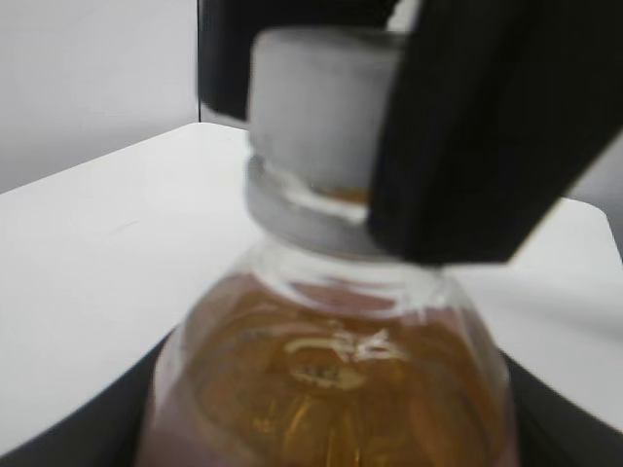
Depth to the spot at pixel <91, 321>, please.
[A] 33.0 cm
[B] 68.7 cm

[A] 33.0 cm

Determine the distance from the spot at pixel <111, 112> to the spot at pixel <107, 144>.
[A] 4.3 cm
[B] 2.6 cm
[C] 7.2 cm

[A] 4.3 cm

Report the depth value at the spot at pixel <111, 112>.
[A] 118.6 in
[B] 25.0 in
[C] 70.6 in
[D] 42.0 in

[B] 25.0 in

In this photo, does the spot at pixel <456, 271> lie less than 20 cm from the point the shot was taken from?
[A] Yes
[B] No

[B] No

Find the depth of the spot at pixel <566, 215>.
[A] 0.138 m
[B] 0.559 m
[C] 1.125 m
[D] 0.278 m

[B] 0.559 m

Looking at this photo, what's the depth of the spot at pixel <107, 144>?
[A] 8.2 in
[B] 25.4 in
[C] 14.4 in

[B] 25.4 in

